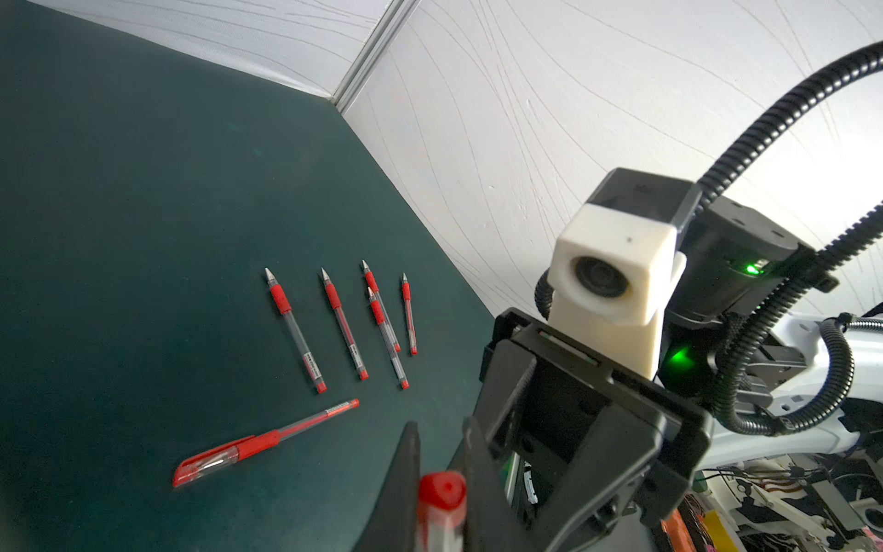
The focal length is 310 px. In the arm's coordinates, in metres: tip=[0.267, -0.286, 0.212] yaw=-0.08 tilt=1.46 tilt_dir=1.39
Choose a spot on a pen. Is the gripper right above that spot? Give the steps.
Pen: at (222, 457)
Going straight down, the gripper lands: below the picture
Gap right in the picture: about -0.022 m
Gap up in the picture: about 0.055 m
Picture right, in the arm's axes = (cos(yaw), sin(yaw)) = (cos(-0.08), sin(-0.08)) = (0.997, -0.080)
Picture up, in the arm's axes = (-sin(yaw), cos(yaw)) = (0.080, 0.997)
Move = gap right * picture right + gap up * picture up = -0.022 * (0.997, -0.080) + 0.055 * (0.080, 0.997) = (-0.018, 0.057) m
Goal = tip + move = (0.267, -0.286) + (-0.018, 0.057) = (0.249, -0.229) m
Length of the move = sqrt((-0.018)^2 + 0.057^2) = 0.060 m
Lined up (within 0.02 m)? 0.060 >= 0.02, so no
